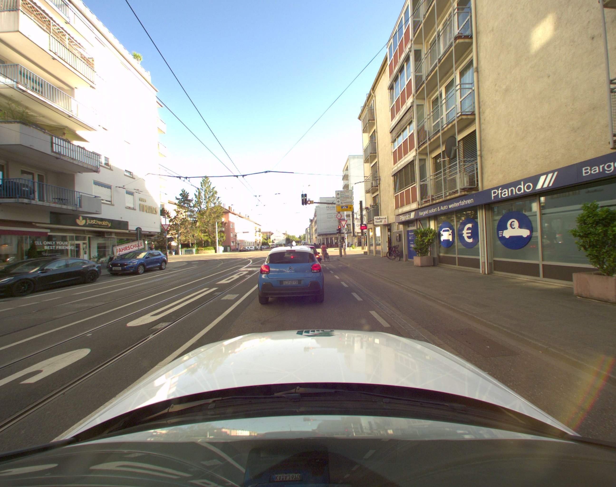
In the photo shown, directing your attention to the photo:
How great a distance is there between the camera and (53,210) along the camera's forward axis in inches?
531

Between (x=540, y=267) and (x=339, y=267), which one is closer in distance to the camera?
(x=540, y=267)

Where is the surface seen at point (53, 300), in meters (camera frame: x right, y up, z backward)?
(-8.48, -1.88, -7.55)

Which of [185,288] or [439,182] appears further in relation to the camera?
[439,182]

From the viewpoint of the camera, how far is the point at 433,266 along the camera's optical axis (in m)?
11.1

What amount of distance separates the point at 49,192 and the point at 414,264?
74.4 ft

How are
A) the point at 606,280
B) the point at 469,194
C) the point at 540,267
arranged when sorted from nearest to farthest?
the point at 606,280
the point at 540,267
the point at 469,194

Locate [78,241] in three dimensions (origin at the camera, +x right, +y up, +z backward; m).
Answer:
(-16.87, 0.04, -16.59)

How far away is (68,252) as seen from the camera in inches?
716

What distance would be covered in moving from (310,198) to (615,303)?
20.7m

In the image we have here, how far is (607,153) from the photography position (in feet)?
15.0

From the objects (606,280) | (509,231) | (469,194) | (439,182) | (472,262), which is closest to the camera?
(606,280)

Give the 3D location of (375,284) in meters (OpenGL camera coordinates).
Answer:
(2.25, -1.50, -8.15)

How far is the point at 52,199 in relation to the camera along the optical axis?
14889mm

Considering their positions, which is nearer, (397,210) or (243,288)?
(243,288)

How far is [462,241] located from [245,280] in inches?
369

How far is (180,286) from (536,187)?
11.9 m

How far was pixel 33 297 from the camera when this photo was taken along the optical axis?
8.72 metres

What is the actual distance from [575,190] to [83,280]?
19914 millimetres

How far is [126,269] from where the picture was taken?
14507 millimetres

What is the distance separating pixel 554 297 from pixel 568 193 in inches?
175

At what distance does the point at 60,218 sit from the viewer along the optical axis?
14.3 metres

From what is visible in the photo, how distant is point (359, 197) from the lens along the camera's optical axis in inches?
2470
